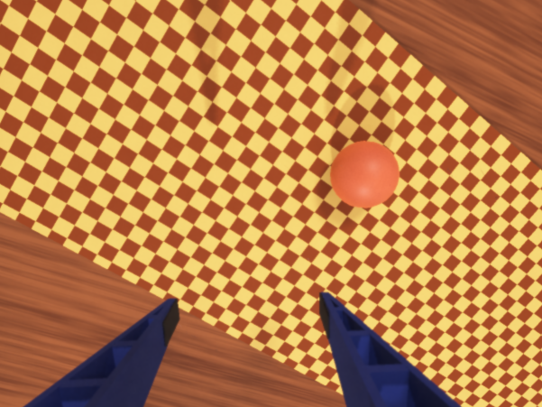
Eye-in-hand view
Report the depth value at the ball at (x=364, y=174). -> about 17 centimeters
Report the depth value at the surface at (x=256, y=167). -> about 21 centimeters
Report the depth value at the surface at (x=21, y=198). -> about 20 centimeters
